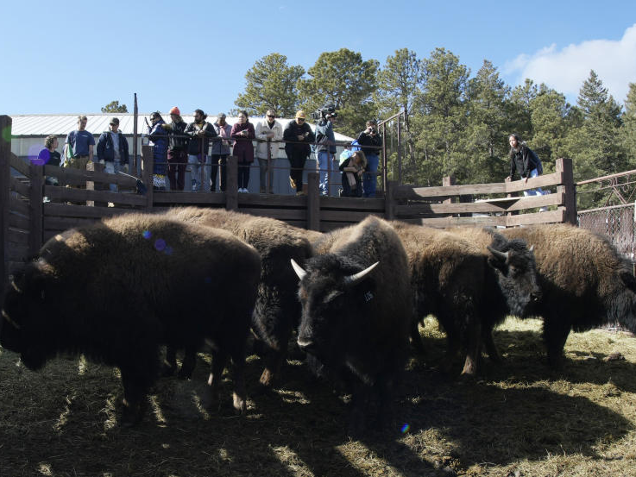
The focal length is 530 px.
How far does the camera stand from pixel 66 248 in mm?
5190

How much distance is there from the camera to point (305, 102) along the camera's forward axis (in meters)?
52.1

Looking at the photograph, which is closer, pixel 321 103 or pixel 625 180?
pixel 625 180

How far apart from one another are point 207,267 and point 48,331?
5.30ft

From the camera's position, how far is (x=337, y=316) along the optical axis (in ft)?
17.2

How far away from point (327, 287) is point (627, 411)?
3602 millimetres

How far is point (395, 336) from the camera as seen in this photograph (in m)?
5.79

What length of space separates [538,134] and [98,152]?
149ft

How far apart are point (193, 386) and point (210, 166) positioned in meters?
6.81

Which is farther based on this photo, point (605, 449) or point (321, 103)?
point (321, 103)

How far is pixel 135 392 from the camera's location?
16.8 ft

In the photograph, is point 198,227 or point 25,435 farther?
point 198,227

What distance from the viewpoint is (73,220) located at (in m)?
8.94

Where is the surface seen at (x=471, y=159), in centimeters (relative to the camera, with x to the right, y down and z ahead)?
(1219, -630, 4222)

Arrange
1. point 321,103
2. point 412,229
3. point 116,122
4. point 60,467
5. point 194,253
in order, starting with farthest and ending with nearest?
point 321,103 → point 116,122 → point 412,229 → point 194,253 → point 60,467

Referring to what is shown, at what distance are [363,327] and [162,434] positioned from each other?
2.18 meters

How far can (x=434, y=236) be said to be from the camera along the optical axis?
765 centimetres

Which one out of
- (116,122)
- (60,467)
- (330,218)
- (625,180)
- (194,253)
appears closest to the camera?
(60,467)

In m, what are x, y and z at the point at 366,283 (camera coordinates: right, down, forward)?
(0.49, 0.45, 5.39)

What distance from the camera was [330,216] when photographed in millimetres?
10811

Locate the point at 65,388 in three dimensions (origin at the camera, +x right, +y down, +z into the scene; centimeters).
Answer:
(-276, 164, 583)

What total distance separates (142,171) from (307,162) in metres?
15.1

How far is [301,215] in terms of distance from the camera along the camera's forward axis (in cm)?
1059
